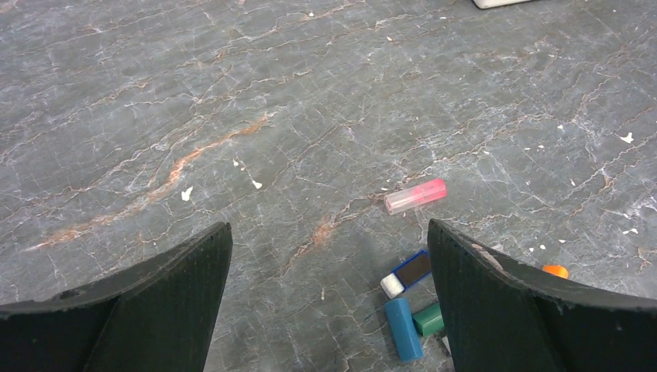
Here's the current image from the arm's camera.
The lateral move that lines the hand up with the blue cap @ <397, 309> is 0.036 m right.
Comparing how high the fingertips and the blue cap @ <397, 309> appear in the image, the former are higher.
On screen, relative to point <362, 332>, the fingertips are higher.
